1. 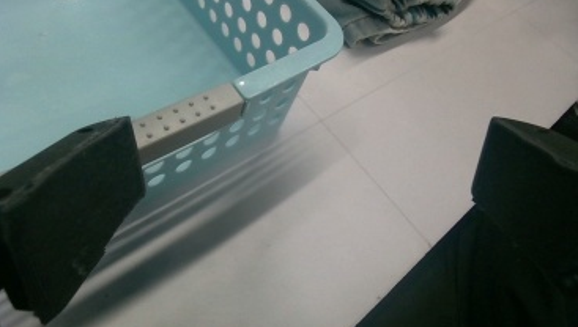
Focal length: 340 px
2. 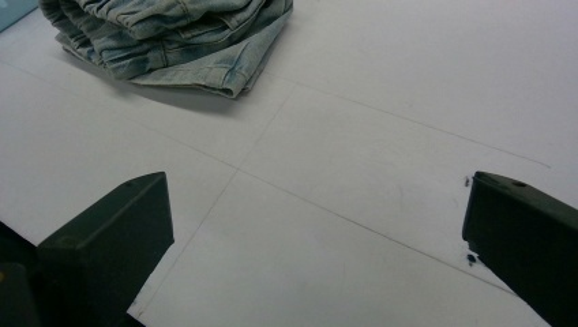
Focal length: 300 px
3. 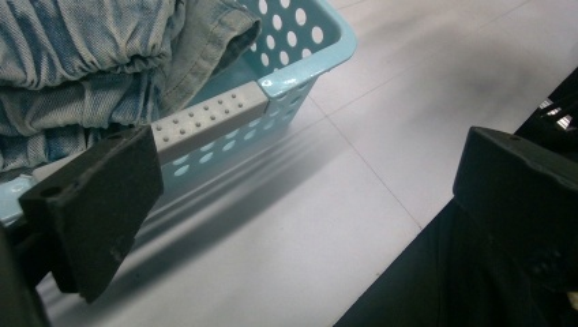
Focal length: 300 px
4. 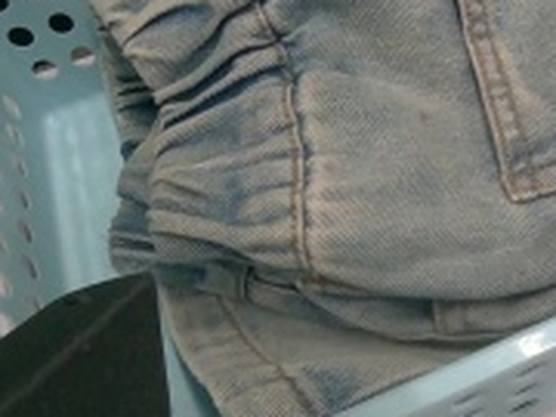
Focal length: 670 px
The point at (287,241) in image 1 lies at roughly 0.189 m from the camera.
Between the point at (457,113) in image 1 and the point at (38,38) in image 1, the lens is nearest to the point at (38,38) in image 1.
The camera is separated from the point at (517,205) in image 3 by 0.070 m.
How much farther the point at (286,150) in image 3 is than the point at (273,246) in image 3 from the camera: 0.031 m.
